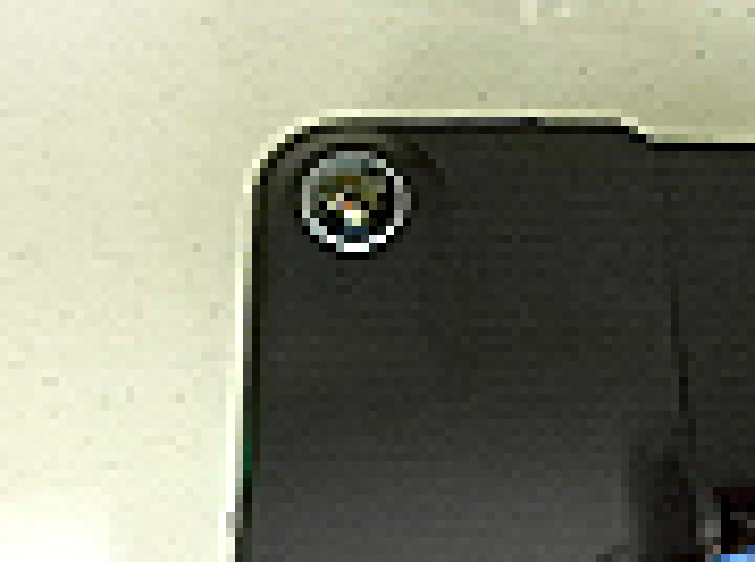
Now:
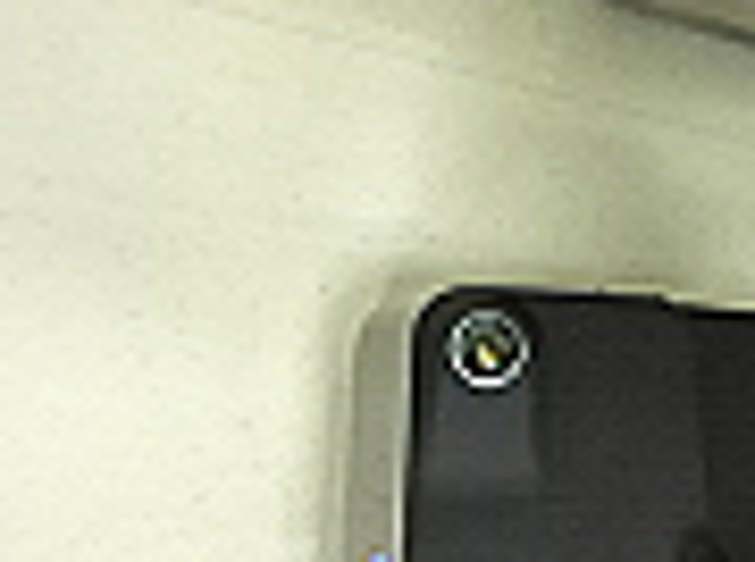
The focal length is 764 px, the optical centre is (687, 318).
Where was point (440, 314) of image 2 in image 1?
[293, 159]
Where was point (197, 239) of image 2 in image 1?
[132, 125]
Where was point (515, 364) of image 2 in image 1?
[395, 221]
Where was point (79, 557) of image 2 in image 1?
[51, 478]
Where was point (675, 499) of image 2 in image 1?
[629, 385]
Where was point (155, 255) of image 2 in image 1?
[90, 148]
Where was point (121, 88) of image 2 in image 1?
out of view
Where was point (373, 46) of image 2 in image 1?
out of view
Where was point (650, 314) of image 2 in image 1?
[591, 142]
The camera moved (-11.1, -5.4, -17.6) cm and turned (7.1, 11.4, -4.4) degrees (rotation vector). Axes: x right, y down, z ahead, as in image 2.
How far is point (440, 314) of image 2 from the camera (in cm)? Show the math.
In image 1: (293, 159)
Lens distortion: small
Corrected for the turn = (293, 159) rotated by (-7.1, -11.4, 4.4) degrees = (100, 202)
Shift in x = 100 − 440 = -340 px
Pixels from centre = 100 − 687 = -587 px
Depth = (focal length × move right − pixels from centre × move ahead) / shift = (764 × (-11.1) − (-587) × (-17.6)) / (-340) = (-8480.4 − 10331.2) / (-340) = -18811.6 / (-340) = 55.3 cm
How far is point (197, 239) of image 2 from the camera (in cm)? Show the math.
In image 1: (132, 125)
Lens distortion: small
Corrected for the turn = (132, 125) rotated by (-7.1, -11.4, 4.4) degrees = (-103, 142)
Shift in x = -103 − 197 = -300 px
Pixels from centre = -103 − 687 = -790 px
Depth = (focal length × move right − pixels from centre × move ahead) / shift = (764 × (-11.1) − (-790) × (-17.6)) / (-300) = (-8480.4 − 13904) / (-300) = -22384.4 / (-300) = 74.6 cm
